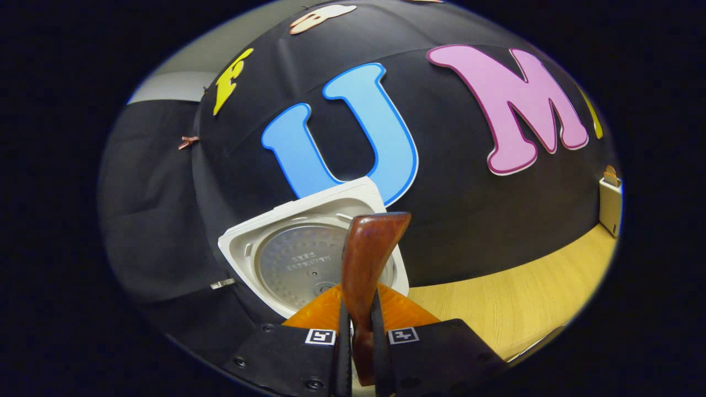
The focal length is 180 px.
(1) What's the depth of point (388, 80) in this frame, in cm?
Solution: 23.9 centimetres
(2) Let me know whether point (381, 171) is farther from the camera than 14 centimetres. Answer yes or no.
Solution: yes
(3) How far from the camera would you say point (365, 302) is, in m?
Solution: 0.090 metres
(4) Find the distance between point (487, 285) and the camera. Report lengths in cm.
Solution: 34.3 centimetres
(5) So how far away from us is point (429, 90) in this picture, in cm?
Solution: 22.4 centimetres
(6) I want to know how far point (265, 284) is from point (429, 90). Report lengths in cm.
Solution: 43.8 centimetres
